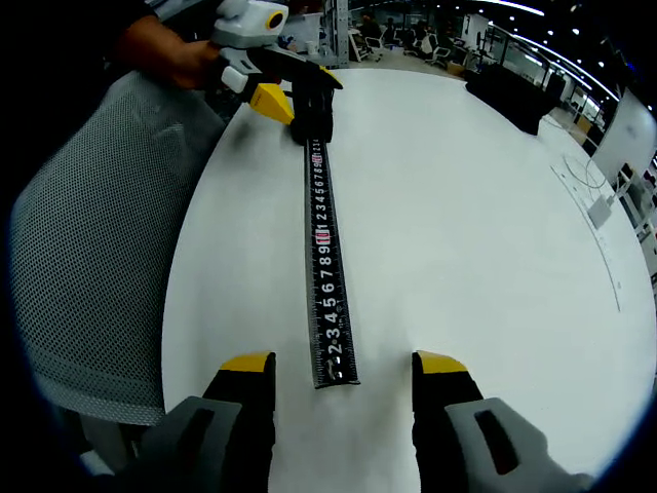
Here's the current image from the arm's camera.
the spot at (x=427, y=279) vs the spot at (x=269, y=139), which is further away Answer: the spot at (x=269, y=139)
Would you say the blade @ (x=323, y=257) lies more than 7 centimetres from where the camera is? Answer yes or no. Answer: yes
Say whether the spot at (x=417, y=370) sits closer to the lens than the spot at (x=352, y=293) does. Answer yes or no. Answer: yes
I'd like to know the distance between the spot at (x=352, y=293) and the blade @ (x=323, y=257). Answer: around 3.3 centimetres
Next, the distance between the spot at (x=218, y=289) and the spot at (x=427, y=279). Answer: around 16.5 centimetres
